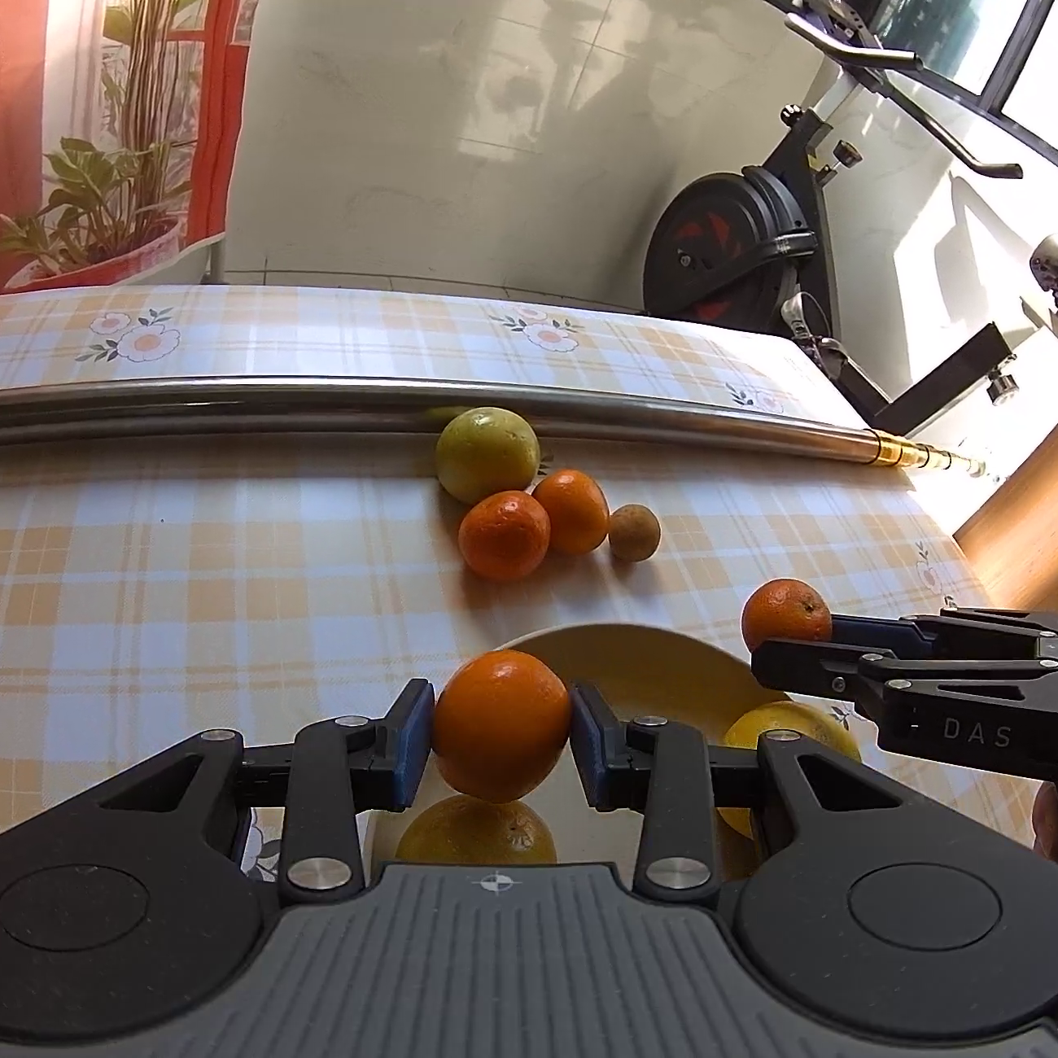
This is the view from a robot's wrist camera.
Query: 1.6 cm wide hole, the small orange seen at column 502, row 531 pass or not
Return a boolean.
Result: false
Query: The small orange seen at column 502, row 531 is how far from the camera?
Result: 24.1 cm or so.
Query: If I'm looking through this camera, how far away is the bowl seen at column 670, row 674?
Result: The bowl seen at column 670, row 674 sits about 23.3 cm away.
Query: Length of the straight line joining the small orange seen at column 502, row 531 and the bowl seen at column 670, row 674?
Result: ~8.8 cm
